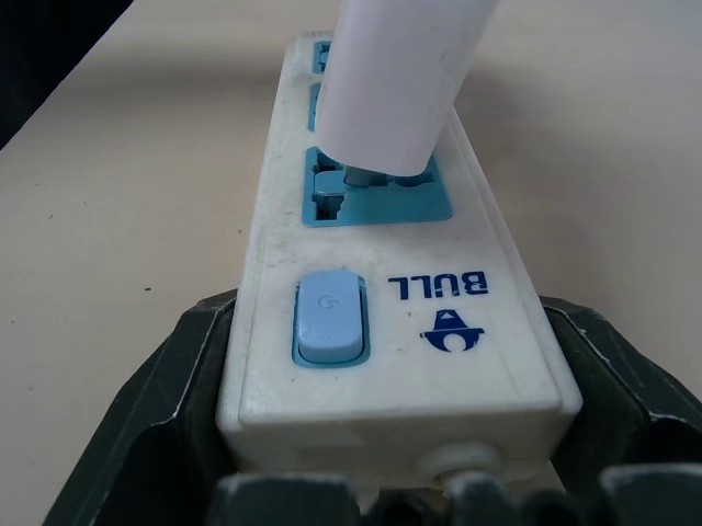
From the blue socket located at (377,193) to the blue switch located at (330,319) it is 35 millimeters.
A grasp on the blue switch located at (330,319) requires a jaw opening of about 12 millimeters.
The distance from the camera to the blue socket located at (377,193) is 93 millimeters.
